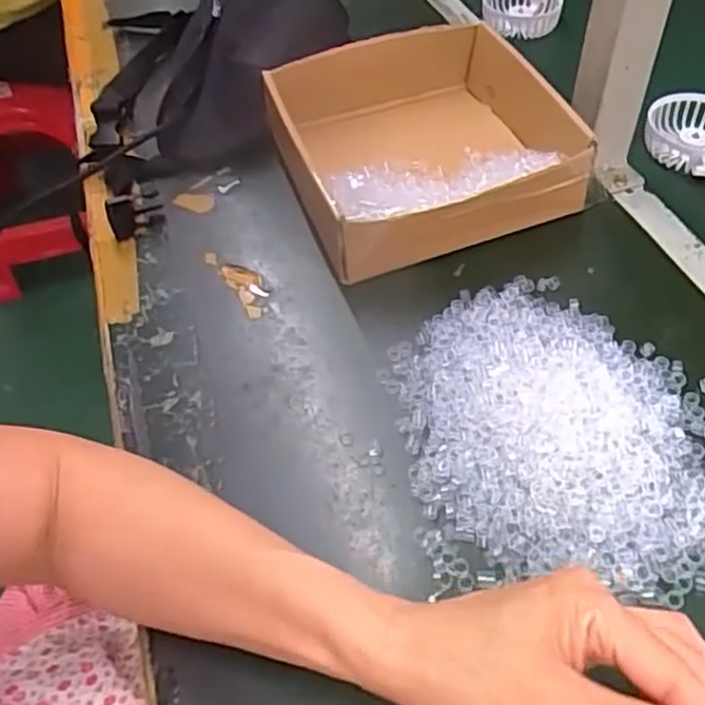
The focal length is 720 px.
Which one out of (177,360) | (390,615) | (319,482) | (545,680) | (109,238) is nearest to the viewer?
(545,680)

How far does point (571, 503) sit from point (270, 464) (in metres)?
0.175

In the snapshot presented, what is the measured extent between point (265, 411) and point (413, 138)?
0.321 metres

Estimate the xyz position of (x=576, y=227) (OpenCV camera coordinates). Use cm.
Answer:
(17.3, -9.7, 53.8)

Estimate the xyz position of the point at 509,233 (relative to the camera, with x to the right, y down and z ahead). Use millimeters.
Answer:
(118, -90, 528)

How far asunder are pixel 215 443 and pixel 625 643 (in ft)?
0.865

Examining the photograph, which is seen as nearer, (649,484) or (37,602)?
(649,484)

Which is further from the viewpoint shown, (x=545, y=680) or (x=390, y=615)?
(x=390, y=615)

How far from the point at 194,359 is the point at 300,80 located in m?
0.262

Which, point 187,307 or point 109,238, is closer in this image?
point 187,307

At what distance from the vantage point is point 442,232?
1.614 ft

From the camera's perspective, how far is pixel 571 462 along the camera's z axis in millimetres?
392

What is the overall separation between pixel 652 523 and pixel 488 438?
95mm

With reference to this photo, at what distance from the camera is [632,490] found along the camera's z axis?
38.8 cm

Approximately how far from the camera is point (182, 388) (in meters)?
0.478

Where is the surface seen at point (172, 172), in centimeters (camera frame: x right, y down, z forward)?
(-15.5, -15.6, 60.8)

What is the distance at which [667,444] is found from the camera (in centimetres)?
40.7

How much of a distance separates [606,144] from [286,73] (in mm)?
272

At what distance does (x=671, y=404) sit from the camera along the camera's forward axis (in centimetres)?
42.7

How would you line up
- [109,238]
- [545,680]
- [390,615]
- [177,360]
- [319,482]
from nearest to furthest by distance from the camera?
[545,680] → [390,615] → [319,482] → [177,360] → [109,238]

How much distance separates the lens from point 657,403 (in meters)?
0.423

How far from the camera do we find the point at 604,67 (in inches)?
20.59

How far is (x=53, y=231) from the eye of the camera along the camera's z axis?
1.375m
